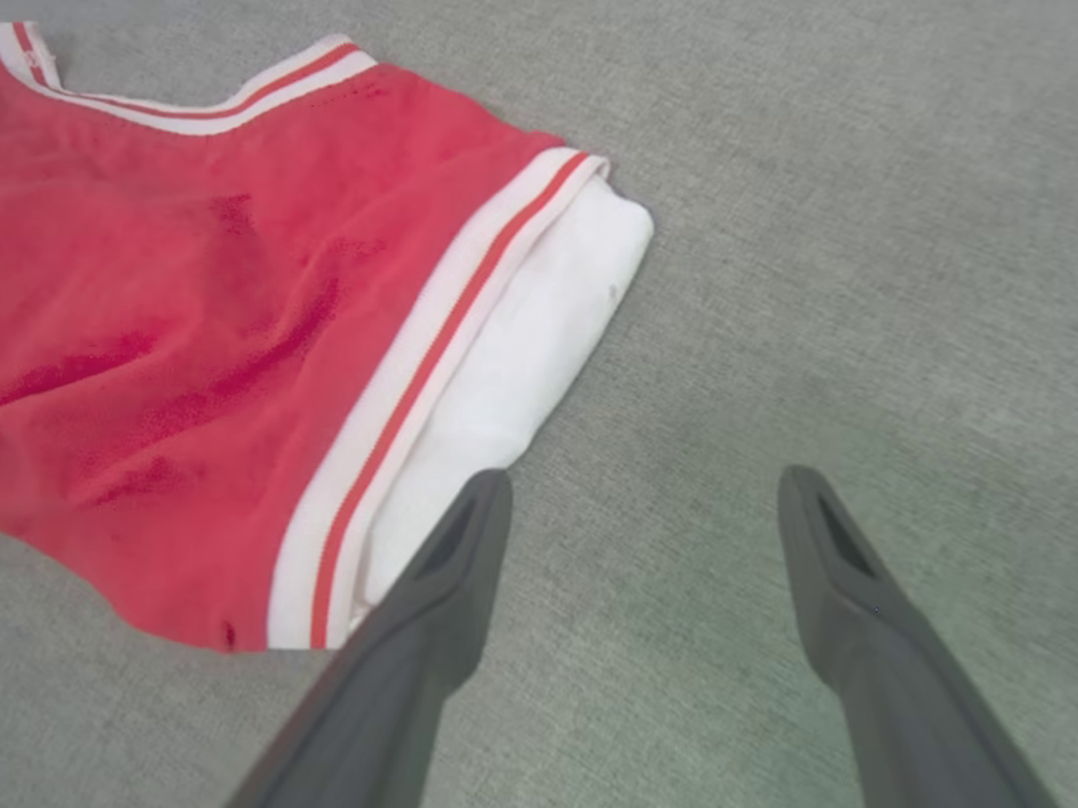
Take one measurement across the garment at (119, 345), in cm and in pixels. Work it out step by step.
Real size ≈ 15.3 cm
Edges: (27, 542), (242, 87)
Apparent size = √((242 - 27)² + (542 - 87)²) = 503 px
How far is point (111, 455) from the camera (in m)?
0.162
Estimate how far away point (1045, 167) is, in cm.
19.3
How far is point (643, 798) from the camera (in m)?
0.158
